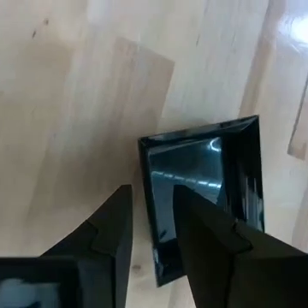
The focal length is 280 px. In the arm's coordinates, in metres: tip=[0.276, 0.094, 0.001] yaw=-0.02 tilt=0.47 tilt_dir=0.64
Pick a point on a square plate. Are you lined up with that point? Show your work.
Square plate: at (203, 171)
Where the gripper would land: (155, 197)
Error right in the image ≈ 0.030 m
Error up in the image ≈ 0.008 m
Image right, in the arm's axes = (cos(yaw), sin(yaw)) = (cos(-0.02), sin(-0.02)) = (1.000, -0.020)
Image up, in the arm's axes = (-sin(yaw), cos(yaw)) = (0.020, 1.000)
Move = error right × image right + error up × image up = 0.030 × (1.000, -0.020) + 0.008 × (0.020, 1.000) = (0.030, 0.007) m
New position = tip + move = (0.276, 0.094) + (0.030, 0.007) = (0.306, 0.101) m
Distance to move = √(0.030² + 0.007²) = 0.031 m
Lined up (within 0.02 m)? 0.031 ≥ 0.02, so no
